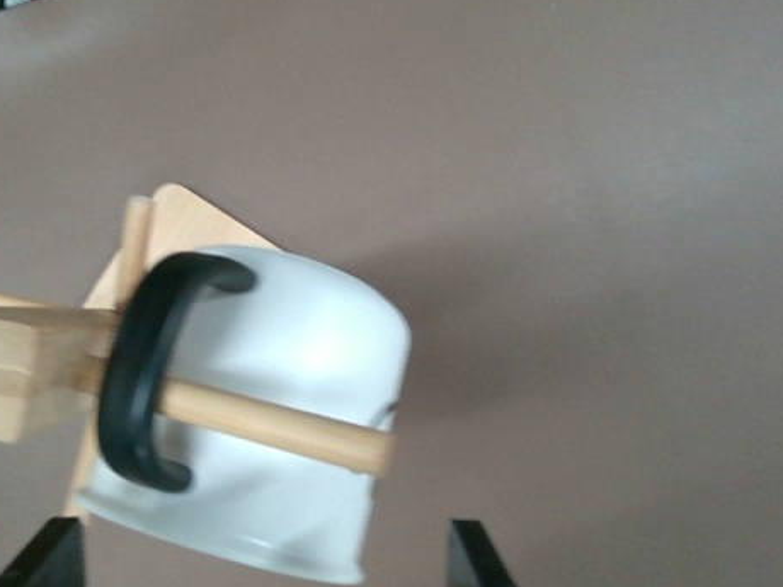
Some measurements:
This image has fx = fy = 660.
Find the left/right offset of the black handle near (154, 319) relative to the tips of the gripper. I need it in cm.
2.5 centimetres to the left
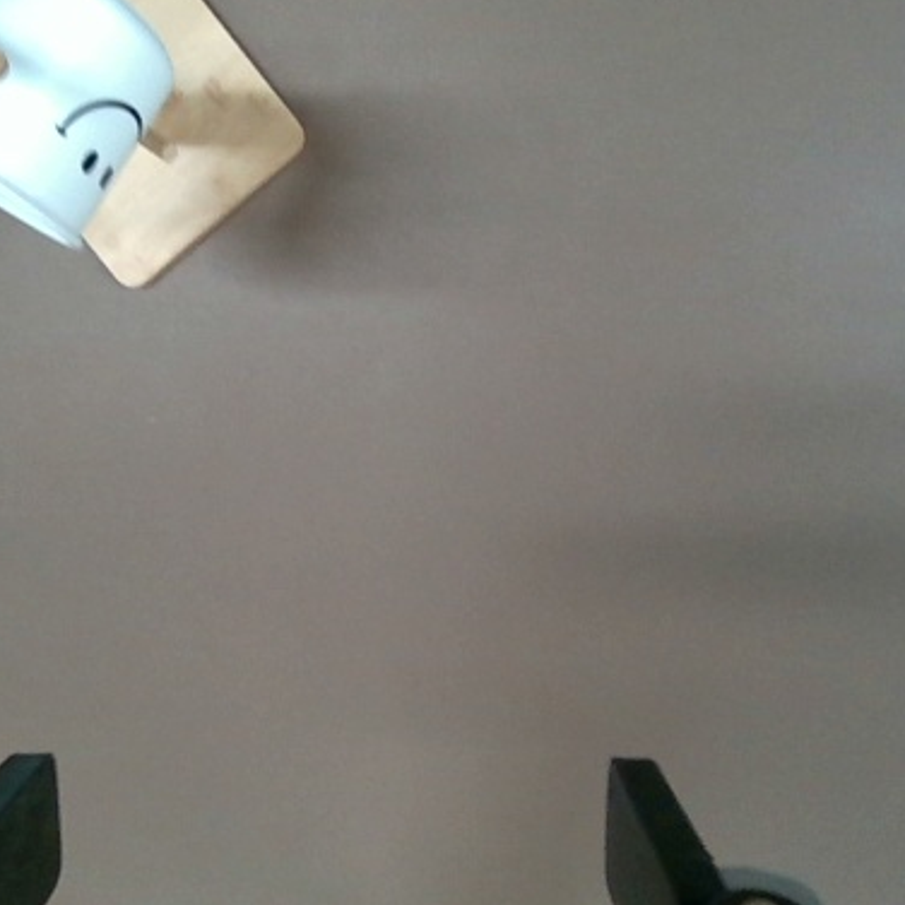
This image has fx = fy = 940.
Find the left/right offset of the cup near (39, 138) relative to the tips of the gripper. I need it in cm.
11.9 centimetres to the left
